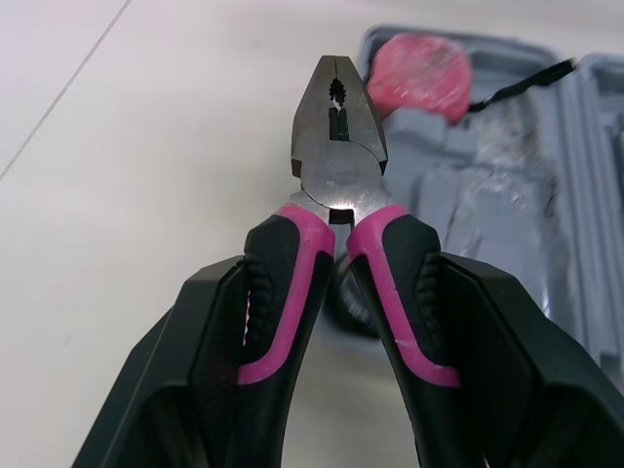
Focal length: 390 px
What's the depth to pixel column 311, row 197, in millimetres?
102
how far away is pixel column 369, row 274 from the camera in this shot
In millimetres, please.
85
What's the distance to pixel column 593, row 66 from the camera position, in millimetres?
230
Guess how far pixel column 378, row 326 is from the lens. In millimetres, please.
82
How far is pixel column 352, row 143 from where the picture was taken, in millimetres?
109
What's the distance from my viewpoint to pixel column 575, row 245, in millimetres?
180
